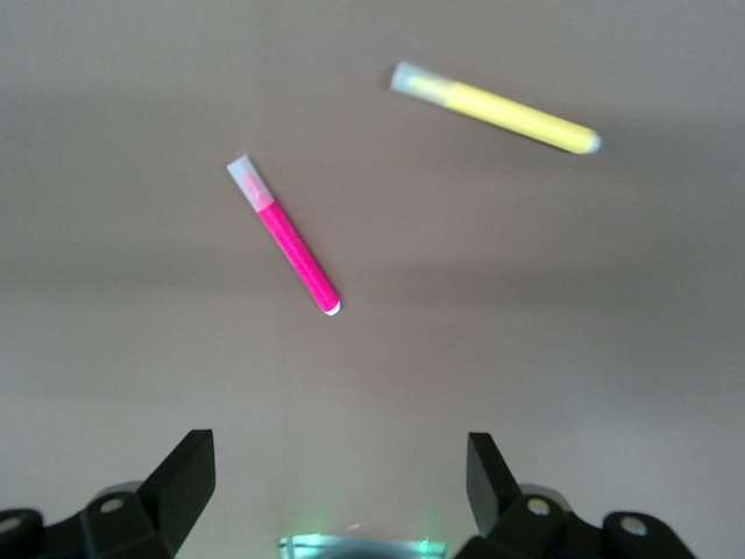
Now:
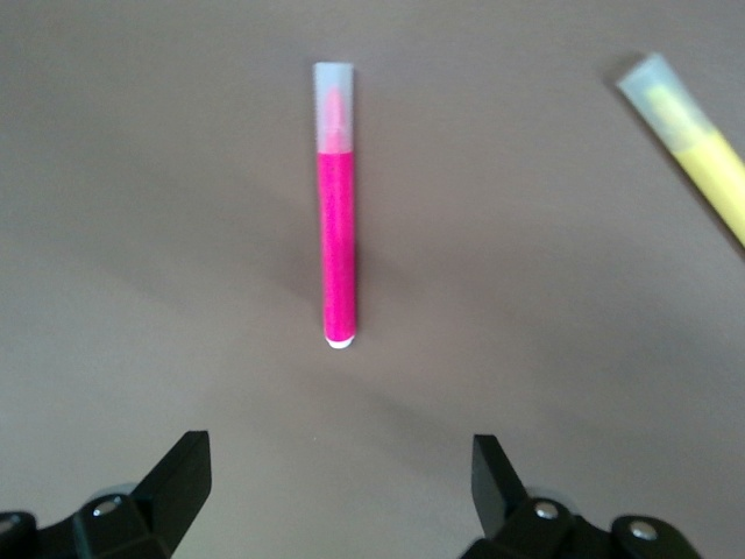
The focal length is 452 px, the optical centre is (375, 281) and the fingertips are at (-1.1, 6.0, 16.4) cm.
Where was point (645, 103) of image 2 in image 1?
[411, 88]
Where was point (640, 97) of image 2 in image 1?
[407, 87]
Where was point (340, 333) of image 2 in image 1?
[330, 304]
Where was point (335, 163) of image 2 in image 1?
[268, 213]
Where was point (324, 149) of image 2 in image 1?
[258, 208]
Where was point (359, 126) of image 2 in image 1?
[270, 185]
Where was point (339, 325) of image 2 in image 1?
[326, 300]
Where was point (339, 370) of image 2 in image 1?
[344, 328]
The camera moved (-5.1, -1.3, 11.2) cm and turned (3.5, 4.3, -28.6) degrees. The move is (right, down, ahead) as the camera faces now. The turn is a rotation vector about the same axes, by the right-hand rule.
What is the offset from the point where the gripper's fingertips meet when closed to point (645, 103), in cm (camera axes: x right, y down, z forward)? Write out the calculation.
Same point in image 1: (411, 88)
Lens distortion: small
Without the rotation = (411, 88) rotated by (-3.5, -4.3, 28.6) degrees = (456, 152)
Shift in x = 456 - 645 = -189 px
Pixels from centre = 456 - 375 = 81 px
Depth = (focal length * move right - pixels from centre * move ahead) / shift = (452 * (-5.1) - 81 * 11.2) / (-189) = (-2305.2 - 907.2) / (-189) = -3212.4 / (-189) = 17.0 cm
Right of the camera ≈ 10.3 cm
Down from the camera ≈ -6.8 cm
Offset = (right, down, depth) - fingertips = (10.3, -6.8, 17.0) - (-1.1, 6.0, 16.4) = (11.4, -12.8, 0.6) cm
Between the fingers? no
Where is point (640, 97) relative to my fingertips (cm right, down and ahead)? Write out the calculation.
Same point in image 1: (407, 87)
Lens distortion: small
Without the rotation = (407, 87) rotated by (-3.5, -4.3, 28.6) degrees = (454, 149)
Shift in x = 454 - 640 = -186 px
Pixels from centre = 454 - 375 = 79 px
Depth = (focal length * move right - pixels from centre * move ahead) / shift = (452 * (-5.1) - 79 * 11.2) / (-186) = (-2305.2 - 884.8) / (-186) = -3190 / (-186) = 17.2 cm
Right of the camera ≈ 10.2 cm
Down from the camera ≈ -7.1 cm
Offset = (right, down, depth) - fingertips = (10.2, -7.1, 17.2) - (-1.1, 6.0, 16.4) = (11.3, -13.1, 0.8) cm
Between the fingers? no
